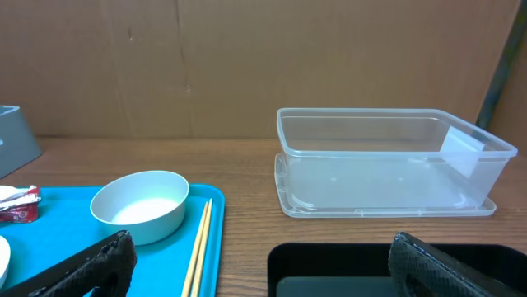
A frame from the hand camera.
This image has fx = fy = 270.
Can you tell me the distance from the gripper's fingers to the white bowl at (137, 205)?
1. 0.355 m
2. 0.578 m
1
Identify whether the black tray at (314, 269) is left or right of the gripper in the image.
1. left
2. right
2
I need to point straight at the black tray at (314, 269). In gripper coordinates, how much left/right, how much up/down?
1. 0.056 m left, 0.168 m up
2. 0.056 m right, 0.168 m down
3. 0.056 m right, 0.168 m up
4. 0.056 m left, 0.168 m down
2
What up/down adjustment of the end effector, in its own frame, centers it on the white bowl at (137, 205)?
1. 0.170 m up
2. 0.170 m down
2
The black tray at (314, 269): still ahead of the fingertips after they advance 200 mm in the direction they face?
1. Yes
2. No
2
